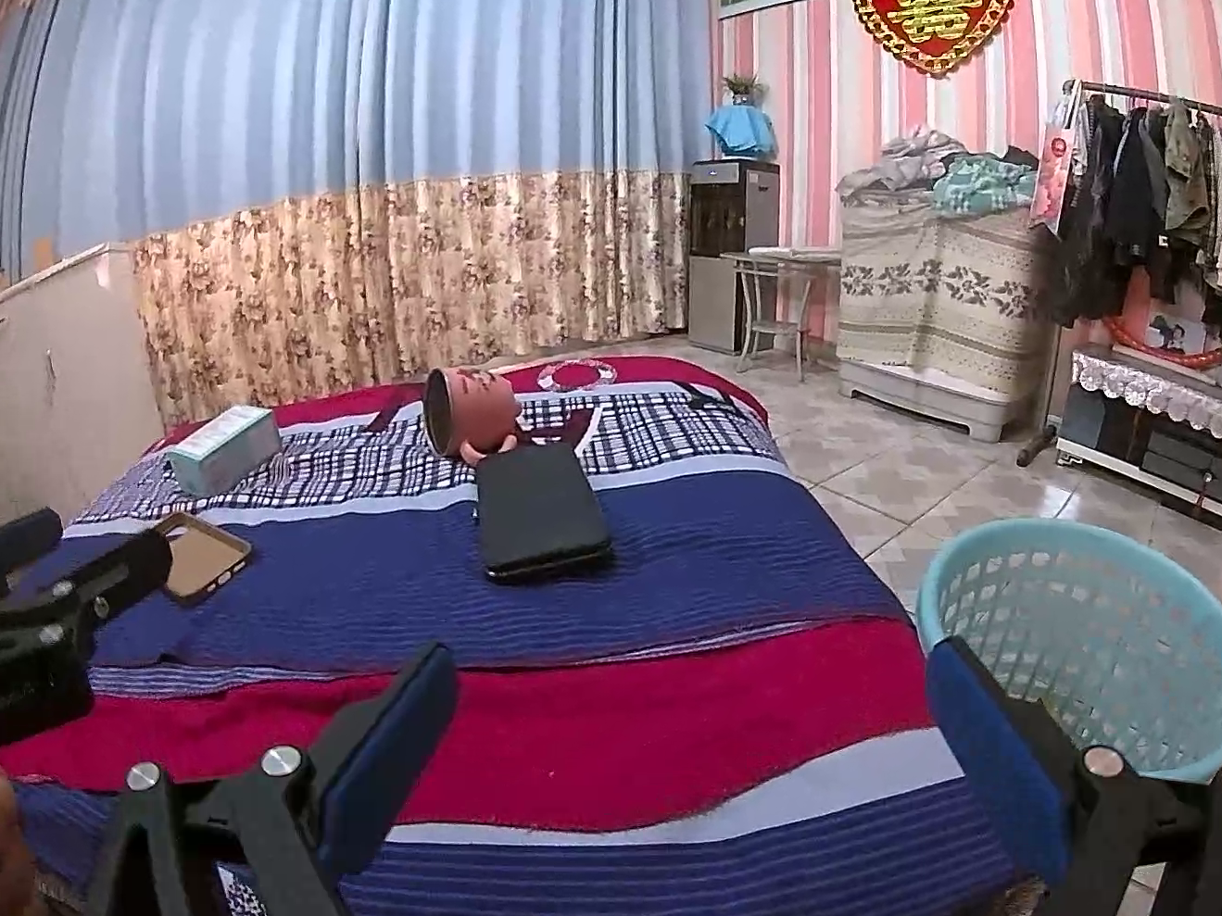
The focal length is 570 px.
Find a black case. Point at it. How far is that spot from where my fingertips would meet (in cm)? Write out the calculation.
Where the fingertips would meet: pixel (694, 632), depth ≈ 12.9 cm
Black case: pixel (540, 524), depth ≈ 35.2 cm
Forward = object depth − fingertip depth = 35.2 − 12.9 = 22.3 cm
Right of the fingertips ≈ -9.5 cm
Down from the fingertips ≈ -0.5 cm
Distance = √(forward² + right² + down²) = √(22.3² + (-9.5)² + (-0.5)²) = 24.2 cm
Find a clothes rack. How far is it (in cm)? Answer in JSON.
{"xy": [1045, 437], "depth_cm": 183.3}
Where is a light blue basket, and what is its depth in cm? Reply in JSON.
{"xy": [1086, 625], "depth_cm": 37.4}
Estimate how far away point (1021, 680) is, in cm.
41.7
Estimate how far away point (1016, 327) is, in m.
1.677
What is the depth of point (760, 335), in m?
2.891
